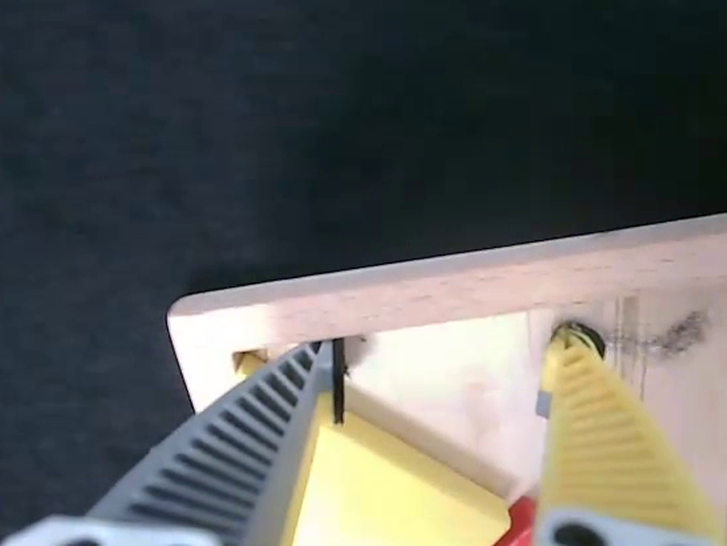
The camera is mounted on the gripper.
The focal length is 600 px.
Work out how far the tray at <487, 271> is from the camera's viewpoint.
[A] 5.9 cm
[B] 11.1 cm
B
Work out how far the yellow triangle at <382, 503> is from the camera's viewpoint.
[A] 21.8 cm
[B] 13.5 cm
B
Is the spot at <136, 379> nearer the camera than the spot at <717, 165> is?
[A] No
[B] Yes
A
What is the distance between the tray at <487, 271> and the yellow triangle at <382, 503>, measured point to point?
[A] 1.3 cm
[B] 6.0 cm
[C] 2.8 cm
B
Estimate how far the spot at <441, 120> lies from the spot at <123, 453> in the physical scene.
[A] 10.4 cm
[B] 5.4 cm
A
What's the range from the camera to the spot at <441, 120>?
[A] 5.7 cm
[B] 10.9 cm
B
